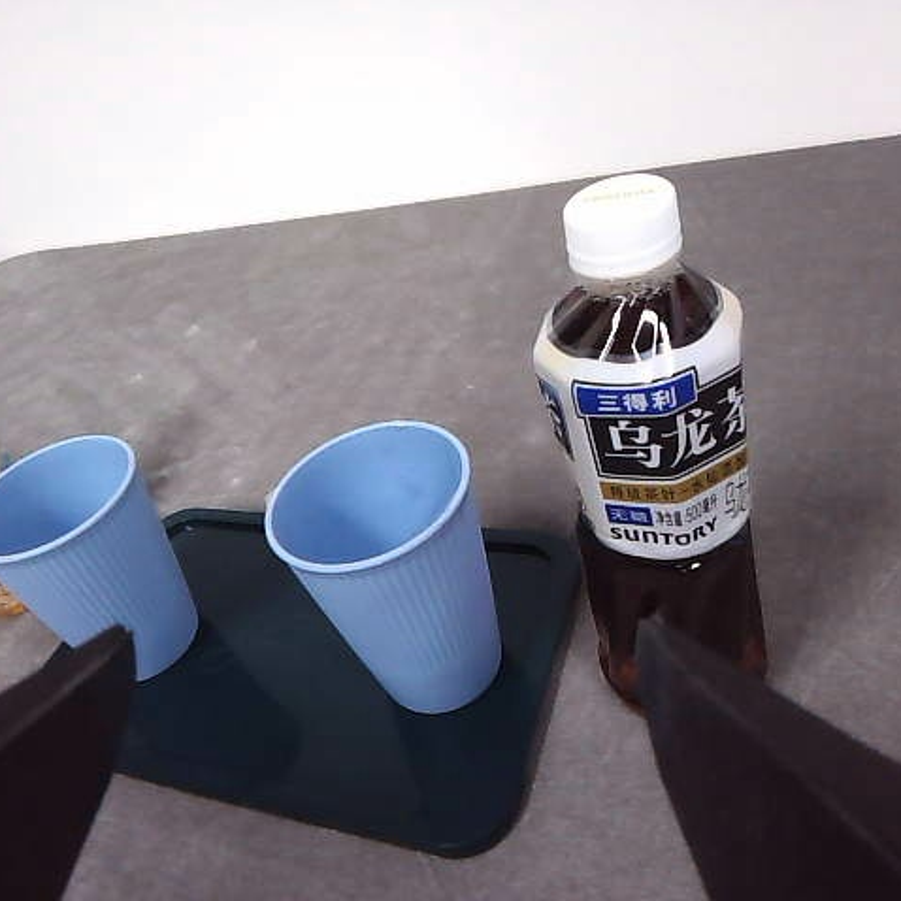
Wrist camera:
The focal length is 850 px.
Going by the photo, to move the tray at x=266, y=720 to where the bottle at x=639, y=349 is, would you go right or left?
Right

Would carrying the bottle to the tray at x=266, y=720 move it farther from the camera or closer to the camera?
Farther

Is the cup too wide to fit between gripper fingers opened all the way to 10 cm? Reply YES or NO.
NO

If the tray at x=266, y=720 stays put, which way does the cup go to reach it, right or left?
Right

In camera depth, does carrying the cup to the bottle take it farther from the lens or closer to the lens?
Closer

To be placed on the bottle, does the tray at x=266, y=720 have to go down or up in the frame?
Up

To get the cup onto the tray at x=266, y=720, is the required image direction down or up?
Down

